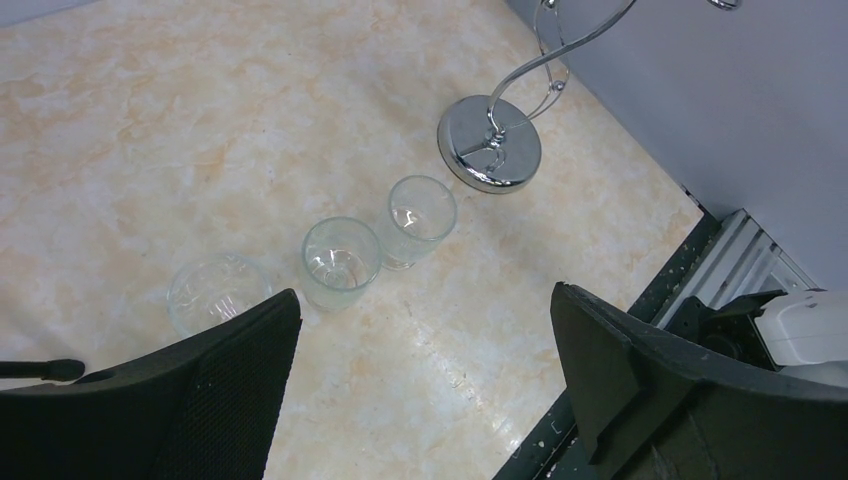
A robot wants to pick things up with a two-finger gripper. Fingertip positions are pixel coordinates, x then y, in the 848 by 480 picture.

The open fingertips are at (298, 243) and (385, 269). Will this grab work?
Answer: Yes

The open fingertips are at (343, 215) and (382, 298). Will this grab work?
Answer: Yes

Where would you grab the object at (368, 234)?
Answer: [[291, 269], [375, 294]]

